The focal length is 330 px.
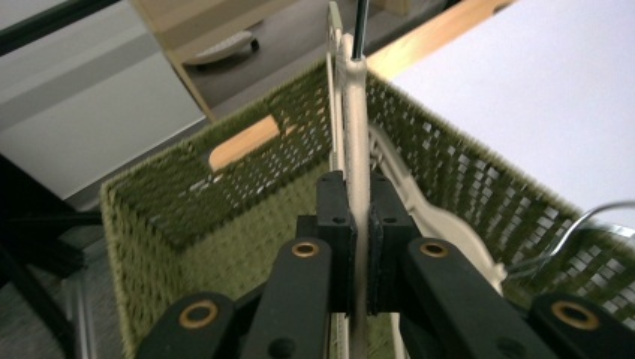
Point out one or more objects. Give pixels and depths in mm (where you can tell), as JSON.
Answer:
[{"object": "basket", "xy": [225, 202], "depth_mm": 364}, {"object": "clothes hanger", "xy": [355, 135]}]

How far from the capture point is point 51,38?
1.019 meters

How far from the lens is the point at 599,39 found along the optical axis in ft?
1.357

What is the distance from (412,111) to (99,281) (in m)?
1.309

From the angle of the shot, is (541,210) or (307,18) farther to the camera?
(307,18)

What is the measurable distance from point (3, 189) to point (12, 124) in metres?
0.350

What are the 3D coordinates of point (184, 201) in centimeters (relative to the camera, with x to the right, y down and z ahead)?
(-13.7, 2.2, 33.3)

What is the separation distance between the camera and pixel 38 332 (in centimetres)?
110.2

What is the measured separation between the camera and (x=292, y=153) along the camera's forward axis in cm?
37.2

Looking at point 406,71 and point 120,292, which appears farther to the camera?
point 406,71

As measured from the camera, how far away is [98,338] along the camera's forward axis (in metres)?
1.025

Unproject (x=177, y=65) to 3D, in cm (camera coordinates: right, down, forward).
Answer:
(-55.6, -45.3, 127.8)

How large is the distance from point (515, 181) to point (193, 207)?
29.3cm

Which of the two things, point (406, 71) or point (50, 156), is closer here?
point (406, 71)

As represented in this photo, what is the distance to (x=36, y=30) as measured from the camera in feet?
2.572

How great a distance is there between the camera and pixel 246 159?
1.121ft

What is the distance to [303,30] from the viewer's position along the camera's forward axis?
1833 mm

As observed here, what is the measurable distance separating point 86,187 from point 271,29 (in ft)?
4.261
